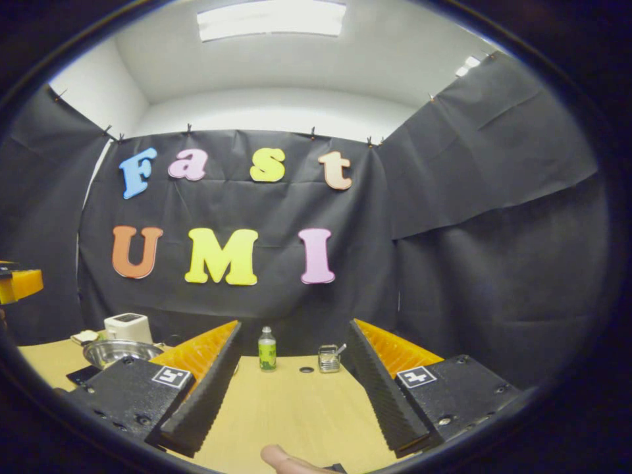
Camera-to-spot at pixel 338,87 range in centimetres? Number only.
186.1
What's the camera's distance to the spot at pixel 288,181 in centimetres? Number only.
118.7
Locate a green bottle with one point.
266,349
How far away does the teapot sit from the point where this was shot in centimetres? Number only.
teapot not visible
